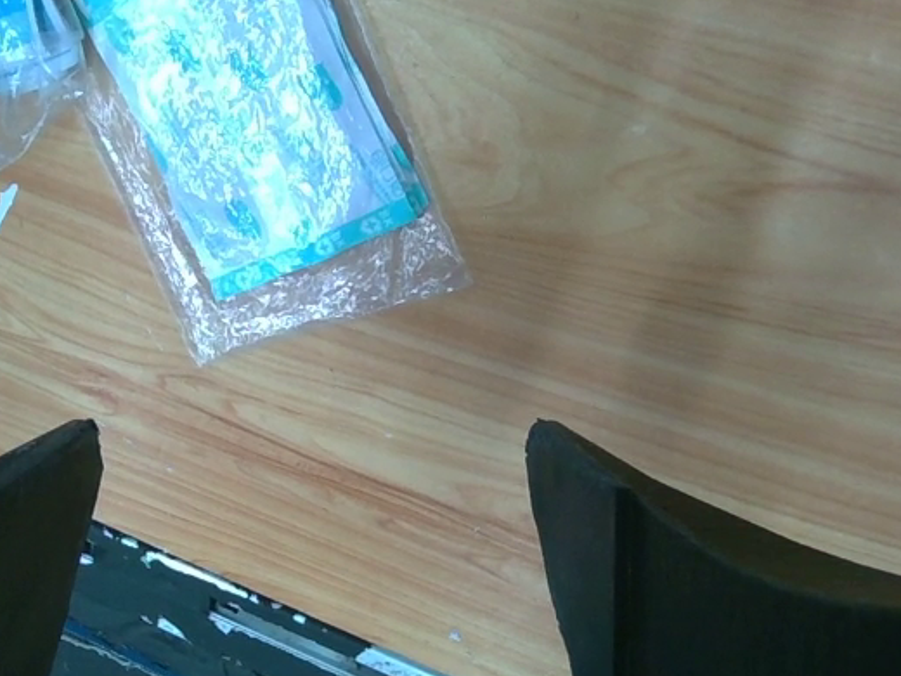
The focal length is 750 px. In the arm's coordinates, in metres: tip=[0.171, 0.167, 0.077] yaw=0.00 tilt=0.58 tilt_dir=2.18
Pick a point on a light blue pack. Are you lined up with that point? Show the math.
Light blue pack: pixel (208, 11)
Going straight down, the gripper lands at: (401, 328)
Gap right in the picture ≈ -0.048 m
Gap up in the picture ≈ 0.080 m
Picture right, in the arm's axes = (cos(yaw), sin(yaw)) = (cos(0.00), sin(0.00)) = (1.000, 0.000)
Picture up, in the arm's axes = (-sin(yaw), cos(yaw)) = (0.000, 1.000)
Move = gap right × picture right + gap up × picture up = -0.048 × (1.000, 0.000) + 0.080 × (0.000, 1.000) = (-0.048, 0.080) m
Target = tip + move = (0.171, 0.167) + (-0.048, 0.080) = (0.123, 0.247) m
Distance to move = √((-0.048)² + 0.080²) = 0.093 m
Lined up (within 0.02 m)? 0.093 ≥ 0.02, so no
